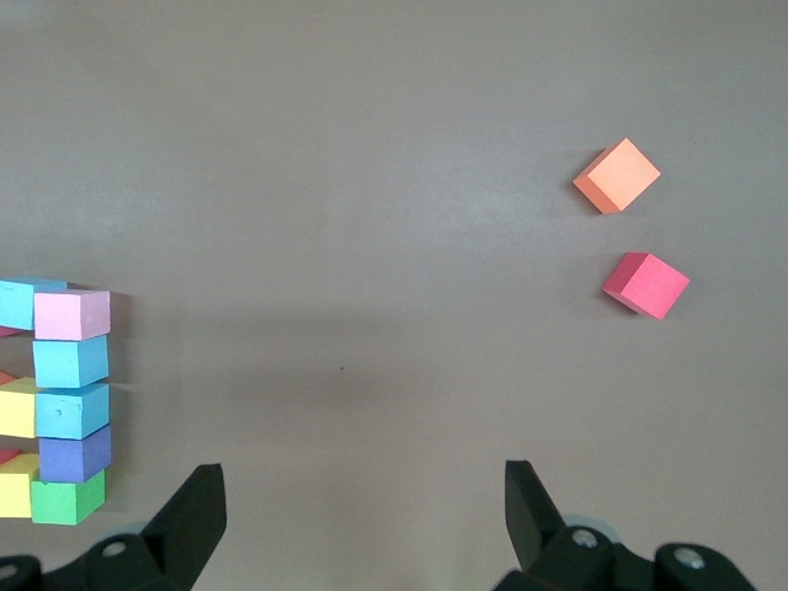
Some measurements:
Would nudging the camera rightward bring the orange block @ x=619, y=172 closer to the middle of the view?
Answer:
Yes
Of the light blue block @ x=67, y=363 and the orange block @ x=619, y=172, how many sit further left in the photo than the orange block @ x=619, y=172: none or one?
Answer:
One
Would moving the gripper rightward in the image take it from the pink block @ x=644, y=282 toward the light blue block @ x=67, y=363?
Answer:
No
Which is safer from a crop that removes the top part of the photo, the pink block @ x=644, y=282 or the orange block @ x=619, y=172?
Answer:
The pink block
